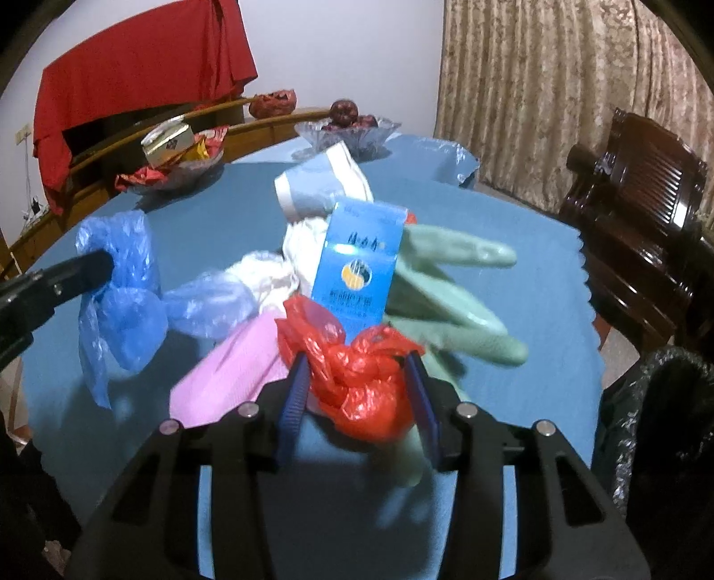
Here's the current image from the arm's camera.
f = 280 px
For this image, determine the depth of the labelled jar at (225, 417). not in this picture
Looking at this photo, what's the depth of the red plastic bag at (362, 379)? around 108 mm
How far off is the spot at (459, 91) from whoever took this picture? around 1746 mm
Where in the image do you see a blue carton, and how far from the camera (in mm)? (357, 263), 170 mm
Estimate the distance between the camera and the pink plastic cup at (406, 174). not in this picture
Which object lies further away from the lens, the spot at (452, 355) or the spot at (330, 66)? the spot at (330, 66)
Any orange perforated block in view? no
